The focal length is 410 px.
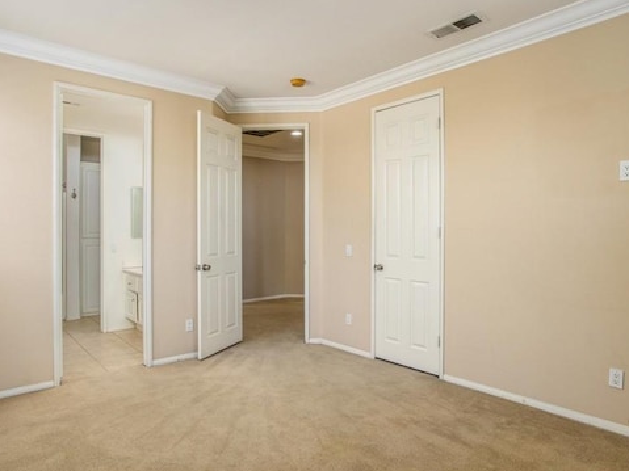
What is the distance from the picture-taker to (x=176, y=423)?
8.52 ft

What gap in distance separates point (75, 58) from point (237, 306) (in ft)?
8.67

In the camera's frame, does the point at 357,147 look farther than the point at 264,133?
No

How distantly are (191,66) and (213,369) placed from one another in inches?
103

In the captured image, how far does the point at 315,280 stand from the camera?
448 centimetres

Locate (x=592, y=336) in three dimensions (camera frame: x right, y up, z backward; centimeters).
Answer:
(174, -63, -260)

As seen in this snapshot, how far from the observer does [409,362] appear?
3.66 meters

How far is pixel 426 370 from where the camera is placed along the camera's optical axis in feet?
11.5

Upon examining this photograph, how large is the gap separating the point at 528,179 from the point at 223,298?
9.55 ft

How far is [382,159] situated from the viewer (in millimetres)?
3857

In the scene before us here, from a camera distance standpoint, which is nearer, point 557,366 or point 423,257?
point 557,366

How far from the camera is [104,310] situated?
4.88m

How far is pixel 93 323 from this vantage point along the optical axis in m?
5.23

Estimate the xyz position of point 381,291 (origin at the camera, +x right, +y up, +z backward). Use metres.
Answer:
(0.63, -0.53, -3.90)

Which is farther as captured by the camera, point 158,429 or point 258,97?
point 258,97

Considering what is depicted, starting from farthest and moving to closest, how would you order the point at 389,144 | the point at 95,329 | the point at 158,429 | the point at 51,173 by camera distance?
the point at 95,329 → the point at 389,144 → the point at 51,173 → the point at 158,429

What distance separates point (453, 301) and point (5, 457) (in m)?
3.06

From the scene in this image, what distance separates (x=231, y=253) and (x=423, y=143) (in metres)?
2.19

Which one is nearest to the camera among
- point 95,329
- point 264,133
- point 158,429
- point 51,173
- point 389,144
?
point 158,429

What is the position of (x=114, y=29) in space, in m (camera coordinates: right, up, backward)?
(-1.37, 1.41, -2.82)

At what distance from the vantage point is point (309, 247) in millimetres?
4500

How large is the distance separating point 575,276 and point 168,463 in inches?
105

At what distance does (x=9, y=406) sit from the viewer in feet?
9.24
